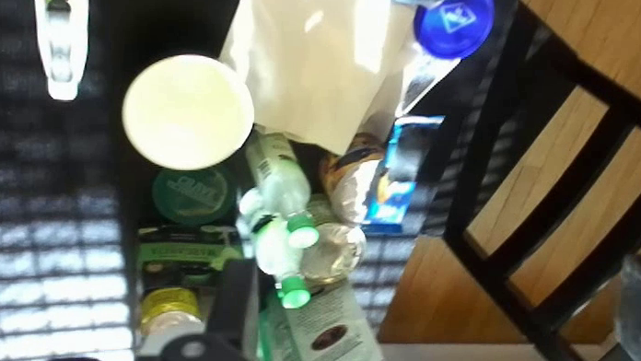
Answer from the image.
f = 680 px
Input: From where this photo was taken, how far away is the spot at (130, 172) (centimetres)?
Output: 69.9cm
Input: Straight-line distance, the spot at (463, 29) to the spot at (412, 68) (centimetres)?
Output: 6.6cm
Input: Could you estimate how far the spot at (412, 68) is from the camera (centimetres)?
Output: 72.3cm
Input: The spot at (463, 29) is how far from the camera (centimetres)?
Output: 71.0cm
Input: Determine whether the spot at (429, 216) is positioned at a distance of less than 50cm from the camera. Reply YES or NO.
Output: NO
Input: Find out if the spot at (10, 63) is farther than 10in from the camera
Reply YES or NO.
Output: YES
